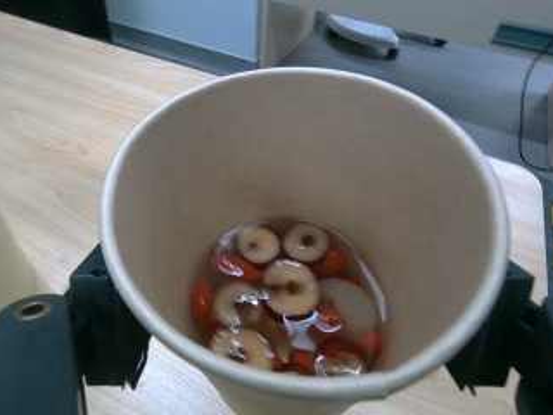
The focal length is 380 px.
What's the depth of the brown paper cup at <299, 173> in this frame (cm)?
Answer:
Approximately 12.7 centimetres.
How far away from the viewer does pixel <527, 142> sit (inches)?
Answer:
Maybe 57.3 inches.
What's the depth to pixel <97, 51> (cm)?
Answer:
The camera is 47.1 centimetres from pixel <97, 51>.
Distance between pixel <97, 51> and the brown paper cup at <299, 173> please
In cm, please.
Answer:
I get 46.2 centimetres.
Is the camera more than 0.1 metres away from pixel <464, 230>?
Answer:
No.
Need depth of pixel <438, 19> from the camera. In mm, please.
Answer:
1231 millimetres from the camera.
